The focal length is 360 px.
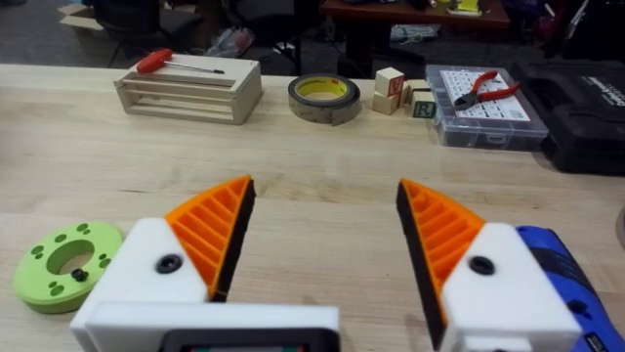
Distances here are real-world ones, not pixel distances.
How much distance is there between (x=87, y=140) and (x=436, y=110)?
0.491m

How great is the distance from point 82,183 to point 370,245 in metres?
0.342

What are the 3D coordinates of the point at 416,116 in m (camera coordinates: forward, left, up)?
(0.539, -0.151, 0.081)

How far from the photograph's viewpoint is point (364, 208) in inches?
15.57

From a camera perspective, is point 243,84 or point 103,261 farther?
point 243,84

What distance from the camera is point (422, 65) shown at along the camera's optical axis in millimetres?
2688

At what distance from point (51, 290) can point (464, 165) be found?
44.9 centimetres

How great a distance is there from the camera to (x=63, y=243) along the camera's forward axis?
330mm

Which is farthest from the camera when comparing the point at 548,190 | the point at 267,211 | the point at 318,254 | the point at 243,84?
the point at 243,84

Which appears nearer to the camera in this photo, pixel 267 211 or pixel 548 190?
pixel 267 211

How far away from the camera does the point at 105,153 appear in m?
0.467

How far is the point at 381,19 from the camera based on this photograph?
4.298ft

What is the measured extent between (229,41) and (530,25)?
254.3cm

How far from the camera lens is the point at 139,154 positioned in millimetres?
466

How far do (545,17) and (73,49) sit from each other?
12.857 ft

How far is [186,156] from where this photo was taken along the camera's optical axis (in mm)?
462

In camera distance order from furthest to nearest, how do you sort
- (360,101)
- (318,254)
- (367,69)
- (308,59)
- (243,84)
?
1. (308,59)
2. (367,69)
3. (360,101)
4. (243,84)
5. (318,254)

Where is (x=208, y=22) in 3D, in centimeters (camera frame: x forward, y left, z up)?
(293.7, 88.9, 121.3)

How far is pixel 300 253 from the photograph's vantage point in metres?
0.348

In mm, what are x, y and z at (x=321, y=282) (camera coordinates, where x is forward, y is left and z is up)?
(325, -5, -101)

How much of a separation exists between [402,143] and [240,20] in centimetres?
210.1

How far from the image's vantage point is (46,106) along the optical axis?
55.7cm

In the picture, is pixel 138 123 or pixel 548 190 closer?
pixel 548 190
